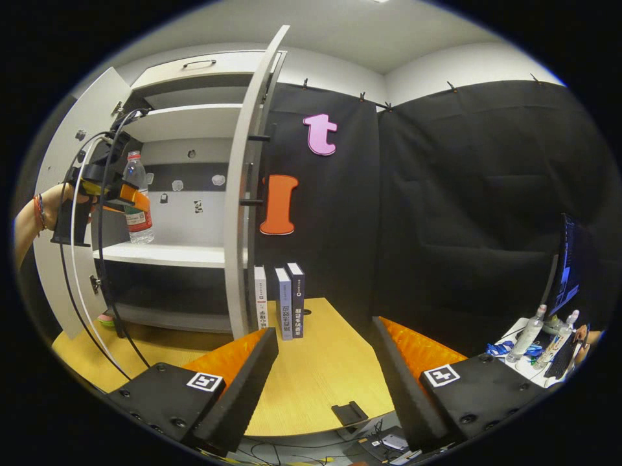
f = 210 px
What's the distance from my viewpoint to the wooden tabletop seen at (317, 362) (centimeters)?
I'd say 46.0 cm.
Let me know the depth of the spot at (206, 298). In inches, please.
The camera is 22.7 in from the spot at (206, 298).
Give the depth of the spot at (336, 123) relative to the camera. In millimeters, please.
946 mm, roughly.
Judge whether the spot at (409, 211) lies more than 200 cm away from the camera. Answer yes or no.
No
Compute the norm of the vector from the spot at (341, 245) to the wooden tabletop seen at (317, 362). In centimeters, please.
I'd say 63.5 cm.
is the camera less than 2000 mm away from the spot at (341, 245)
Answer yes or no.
Yes
